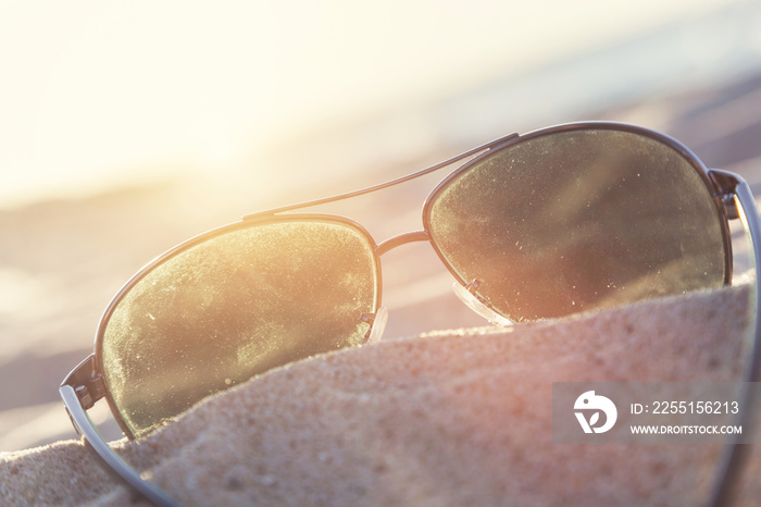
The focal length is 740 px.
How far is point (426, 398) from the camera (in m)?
0.114
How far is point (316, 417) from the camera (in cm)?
11.5
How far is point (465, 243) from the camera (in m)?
0.158
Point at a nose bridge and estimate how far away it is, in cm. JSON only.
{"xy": [401, 240], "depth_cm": 15.7}
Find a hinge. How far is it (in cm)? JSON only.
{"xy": [86, 383], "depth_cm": 13.7}
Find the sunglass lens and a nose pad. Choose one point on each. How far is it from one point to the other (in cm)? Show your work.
Sunglass lens: pixel (578, 224), depth ≈ 14.9 cm
Nose pad: pixel (478, 304), depth ≈ 15.9 cm
Difference in the image plane ≈ 2.5 cm
Depth difference = 15.9 − 14.9 = 1.0 cm
Distance = √(difference in the image plane² + depth difference²) = √(2.5² + 1.0²) = 2.7 cm
